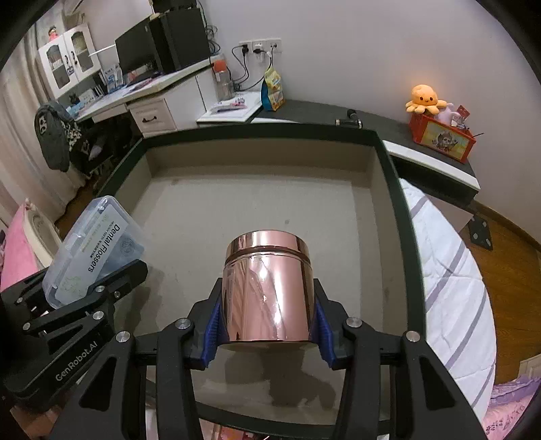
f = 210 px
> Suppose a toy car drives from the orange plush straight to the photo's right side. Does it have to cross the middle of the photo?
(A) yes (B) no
B
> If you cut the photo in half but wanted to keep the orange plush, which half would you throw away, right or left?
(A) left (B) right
A
